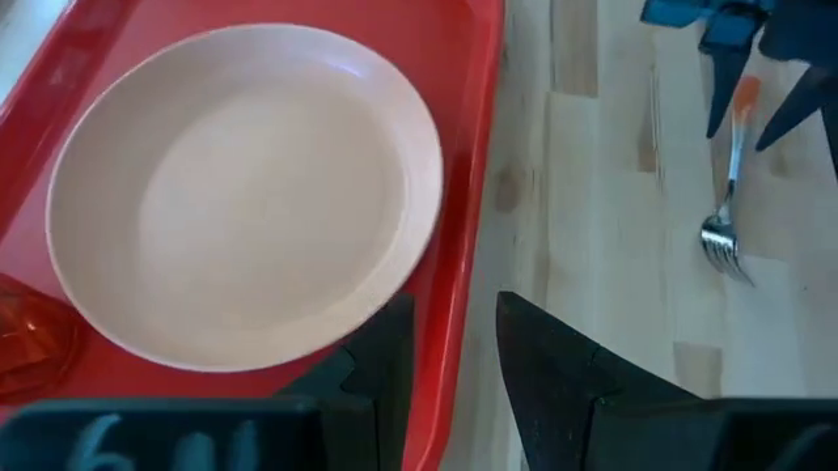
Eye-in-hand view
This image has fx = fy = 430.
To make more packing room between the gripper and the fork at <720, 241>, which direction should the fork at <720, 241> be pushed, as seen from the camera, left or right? Right.
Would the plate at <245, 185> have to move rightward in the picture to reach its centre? Yes.
